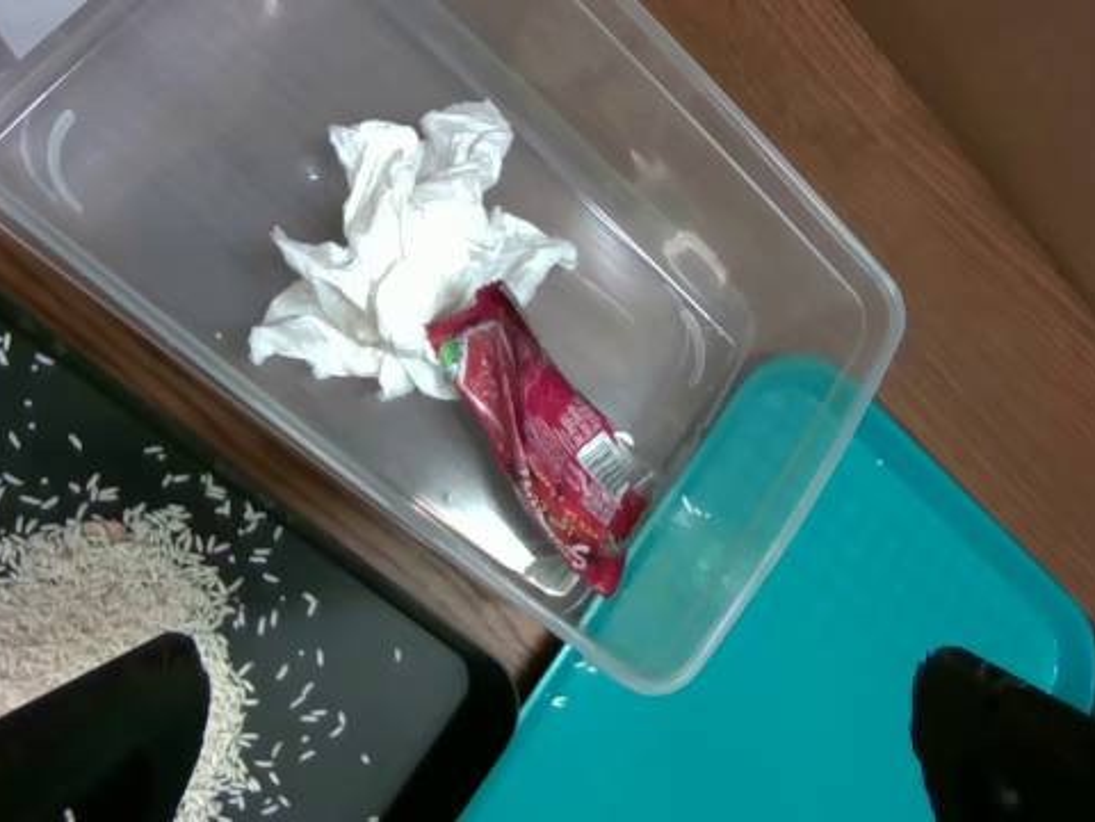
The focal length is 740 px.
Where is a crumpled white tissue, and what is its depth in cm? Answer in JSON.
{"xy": [402, 252], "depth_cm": 27.4}
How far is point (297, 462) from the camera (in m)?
0.31
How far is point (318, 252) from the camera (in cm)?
26.8
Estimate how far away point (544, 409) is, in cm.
30.7
